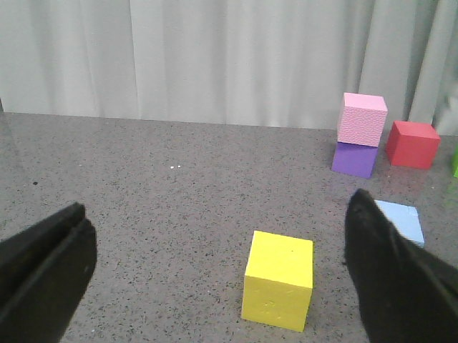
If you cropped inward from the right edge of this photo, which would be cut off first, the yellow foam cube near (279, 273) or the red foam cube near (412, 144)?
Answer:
The red foam cube
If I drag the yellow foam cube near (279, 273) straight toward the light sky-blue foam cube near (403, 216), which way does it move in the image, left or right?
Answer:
Right
